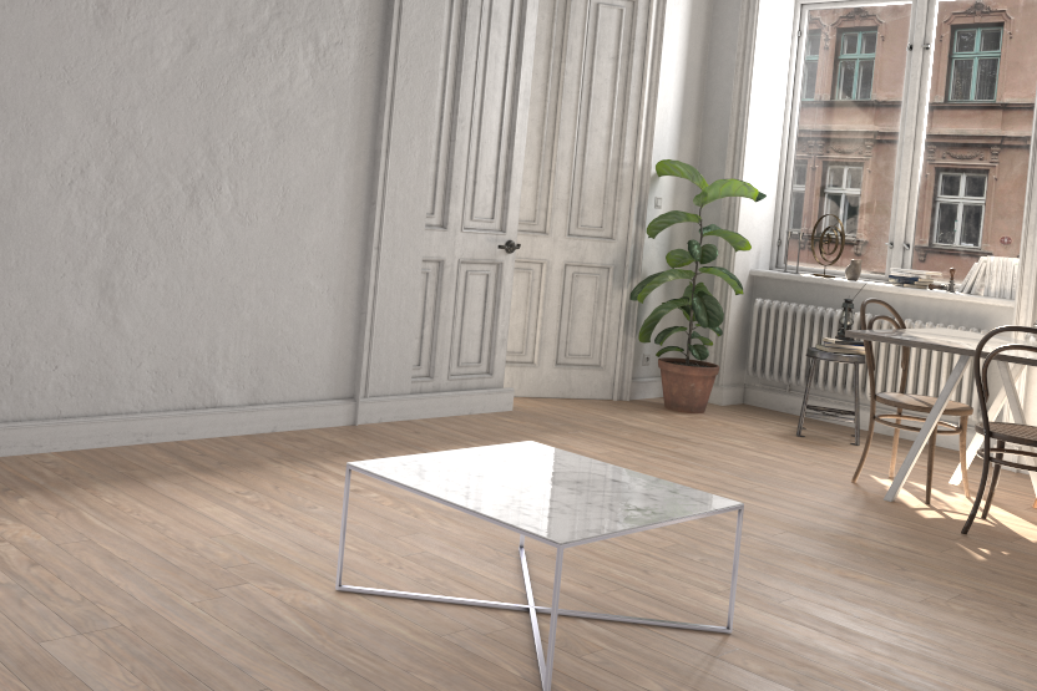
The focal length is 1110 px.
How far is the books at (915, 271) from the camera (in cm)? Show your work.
Edge pixels: (888, 271), (941, 272)
Physical size ≈ 33.1 cm
Size in the image = √((941 − 888)² + (272 − 271)²) = 53 px
Distance from the camera = focal length × physical size / size in the image = 1110 × 33.1 / 53 = 693.2 cm
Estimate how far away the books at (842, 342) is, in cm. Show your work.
Edge pixels: (820, 340), (863, 345)
Physical size ≈ 26.2 cm
Size in the image = √((863 − 820)² + (345 − 340)²) = 43 px
Distance from the camera = focal length × physical size / size in the image = 1110 × 26.2 / 43 = 676.3 cm
